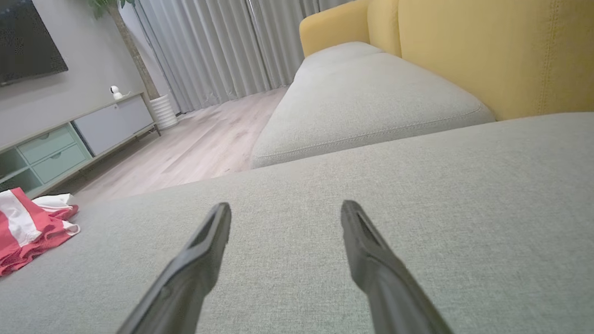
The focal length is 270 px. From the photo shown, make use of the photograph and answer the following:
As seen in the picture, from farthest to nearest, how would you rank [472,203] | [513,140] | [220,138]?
[220,138], [513,140], [472,203]

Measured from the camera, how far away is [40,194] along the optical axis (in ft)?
5.604

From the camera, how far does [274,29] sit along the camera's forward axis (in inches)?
137.96

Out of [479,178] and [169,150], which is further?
[169,150]

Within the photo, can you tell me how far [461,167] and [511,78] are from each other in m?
0.368

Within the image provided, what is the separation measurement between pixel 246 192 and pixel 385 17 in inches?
65.29

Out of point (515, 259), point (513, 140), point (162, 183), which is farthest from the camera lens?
point (162, 183)

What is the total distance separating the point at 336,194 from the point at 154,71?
403.7cm

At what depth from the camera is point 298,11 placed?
11.134 feet

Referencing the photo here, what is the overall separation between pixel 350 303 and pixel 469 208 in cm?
14.4

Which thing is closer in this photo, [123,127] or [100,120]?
[100,120]

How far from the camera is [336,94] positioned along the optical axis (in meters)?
0.826

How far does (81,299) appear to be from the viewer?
0.267 m

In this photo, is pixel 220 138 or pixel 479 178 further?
pixel 220 138

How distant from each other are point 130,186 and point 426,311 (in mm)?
2055

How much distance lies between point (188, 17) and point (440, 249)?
4.117 meters

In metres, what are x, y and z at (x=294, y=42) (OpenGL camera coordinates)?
(-0.039, 1.553, -3.542)

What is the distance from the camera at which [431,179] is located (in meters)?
0.305

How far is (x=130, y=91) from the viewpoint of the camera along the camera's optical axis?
3146 millimetres

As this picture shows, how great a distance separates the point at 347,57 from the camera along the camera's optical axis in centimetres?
160.6

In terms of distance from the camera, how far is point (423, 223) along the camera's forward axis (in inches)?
9.70

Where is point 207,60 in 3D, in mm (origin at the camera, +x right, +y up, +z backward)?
(-1208, 1429, -3733)

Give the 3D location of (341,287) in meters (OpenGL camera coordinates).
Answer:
(0.035, -0.094, -0.208)
